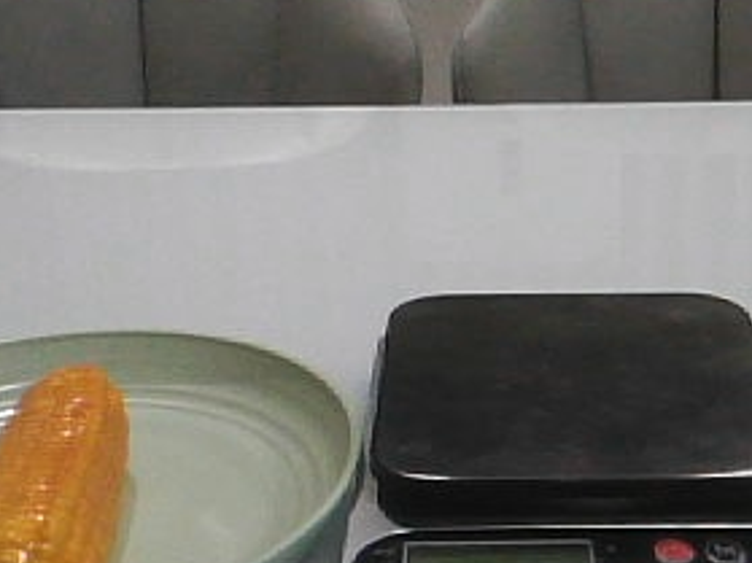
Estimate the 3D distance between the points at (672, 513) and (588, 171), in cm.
46.4
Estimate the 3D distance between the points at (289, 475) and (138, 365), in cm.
9.1
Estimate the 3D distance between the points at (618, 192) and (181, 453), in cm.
38.6
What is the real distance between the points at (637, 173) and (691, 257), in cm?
15.2
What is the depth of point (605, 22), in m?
1.20
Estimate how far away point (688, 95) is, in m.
1.22
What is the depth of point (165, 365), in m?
0.51
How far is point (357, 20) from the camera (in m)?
1.14
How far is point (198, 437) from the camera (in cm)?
48.5
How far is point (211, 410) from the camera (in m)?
0.50
